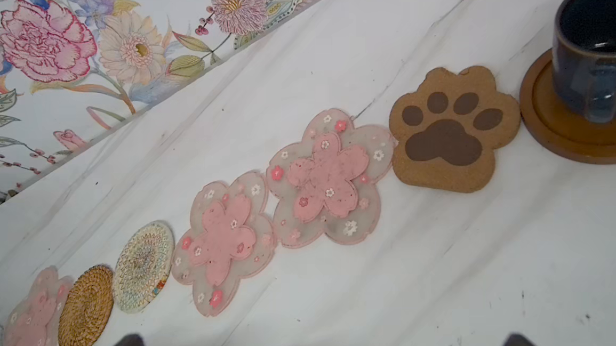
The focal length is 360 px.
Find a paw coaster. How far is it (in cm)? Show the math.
Position in the image: (451, 120)
Endpoints: (390, 129), (518, 129)
Span in the image = 518 - 390 = 128 px
Actual span ≈ 11.3 cm
Depth = focal length * actual span / span in the image = 360 * 11.3 / 128 = 31.8 cm
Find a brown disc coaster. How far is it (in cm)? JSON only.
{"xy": [88, 303], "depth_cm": 48.5}
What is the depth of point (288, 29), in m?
0.533
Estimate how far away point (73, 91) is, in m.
0.643
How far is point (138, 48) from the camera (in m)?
0.599
